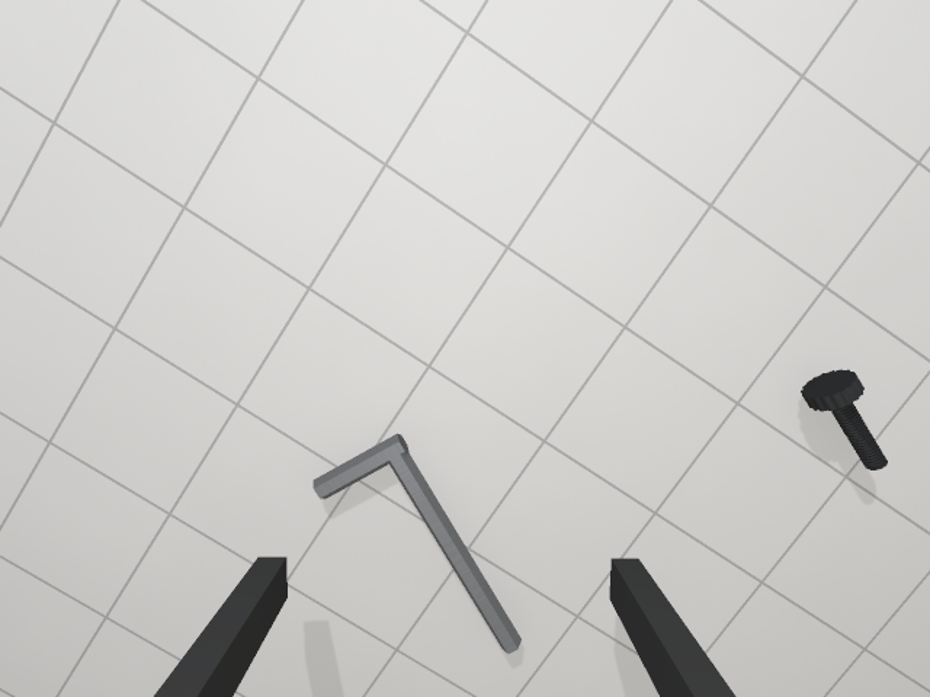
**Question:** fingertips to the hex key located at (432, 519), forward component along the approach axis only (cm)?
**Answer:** 1.3 centimetres

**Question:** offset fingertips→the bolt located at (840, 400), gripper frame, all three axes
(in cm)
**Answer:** right 10.8 centimetres, then up 4.9 centimetres, then forward 0.2 centimetres

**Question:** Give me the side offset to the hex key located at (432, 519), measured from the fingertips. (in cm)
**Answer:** left 0.5 centimetres

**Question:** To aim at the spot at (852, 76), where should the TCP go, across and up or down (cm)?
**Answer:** right 11.3 centimetres, then up 13.9 centimetres

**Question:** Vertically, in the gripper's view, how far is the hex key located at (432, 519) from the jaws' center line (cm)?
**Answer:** up 1.1 centimetres

